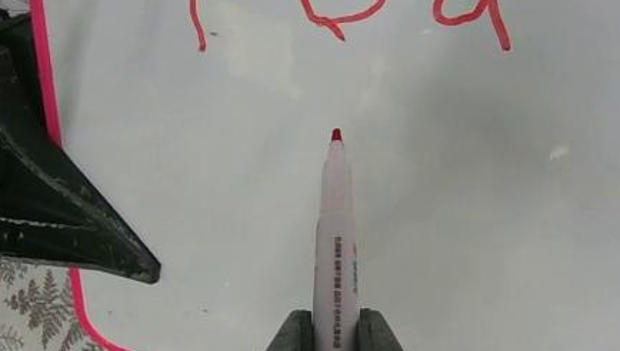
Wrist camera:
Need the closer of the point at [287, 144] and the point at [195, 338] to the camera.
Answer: Looks like the point at [287, 144].
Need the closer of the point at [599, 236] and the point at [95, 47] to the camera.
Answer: Looks like the point at [599, 236].
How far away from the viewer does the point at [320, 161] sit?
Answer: Roughly 0.251 meters.
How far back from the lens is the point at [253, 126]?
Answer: Approximately 0.255 meters.
